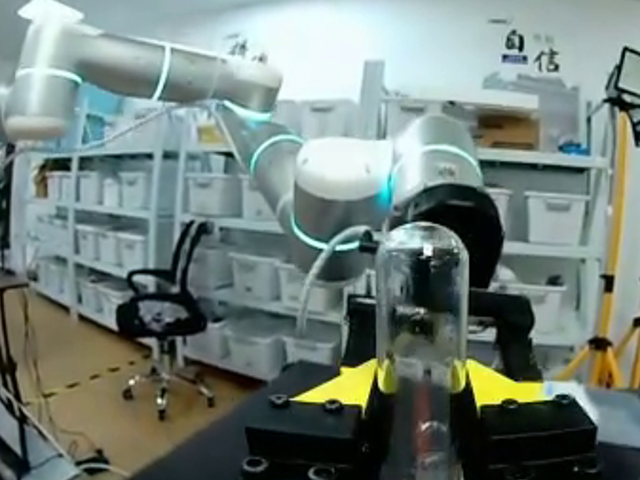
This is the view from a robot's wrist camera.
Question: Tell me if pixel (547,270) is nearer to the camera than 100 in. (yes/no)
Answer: Yes

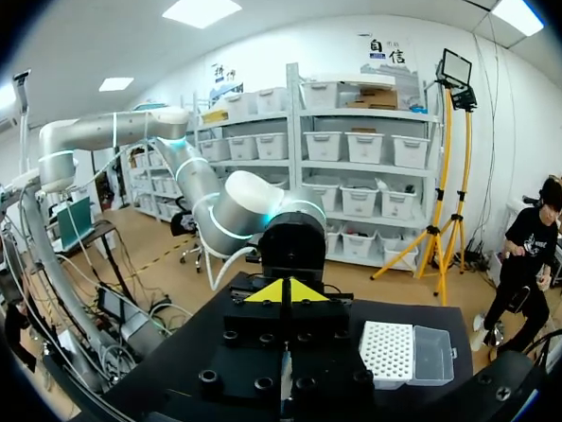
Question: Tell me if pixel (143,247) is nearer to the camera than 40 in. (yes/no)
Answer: No

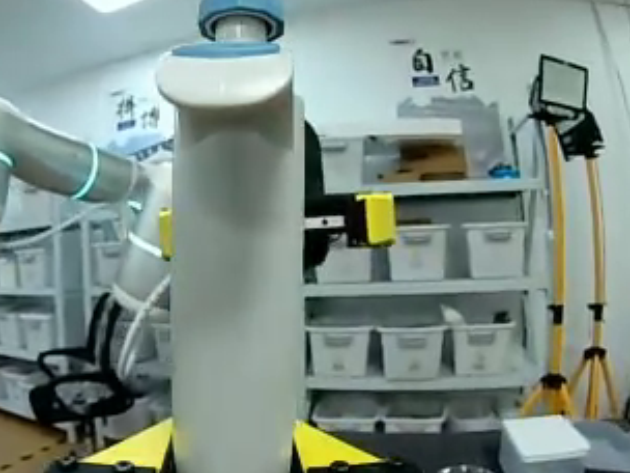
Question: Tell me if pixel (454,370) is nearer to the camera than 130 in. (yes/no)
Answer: Yes

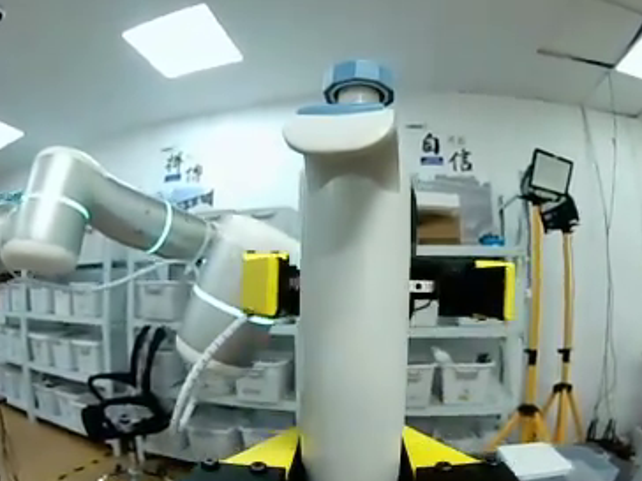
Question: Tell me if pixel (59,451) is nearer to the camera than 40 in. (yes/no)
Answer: No

